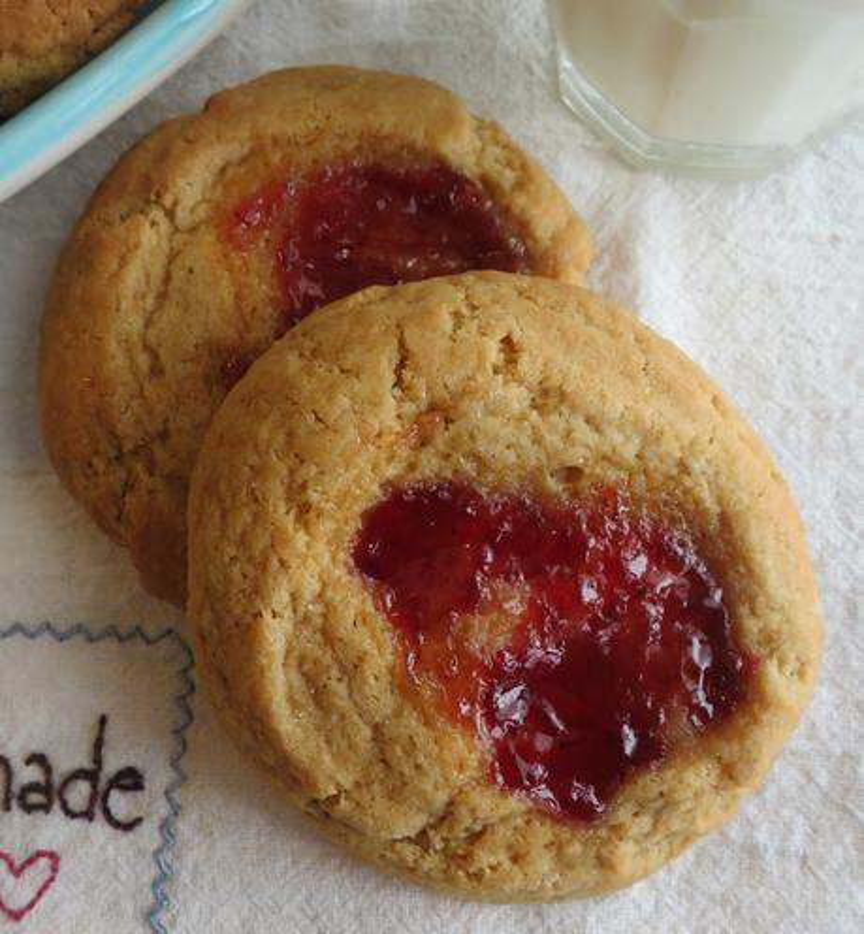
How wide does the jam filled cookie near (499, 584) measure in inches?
Around 3.0 in.

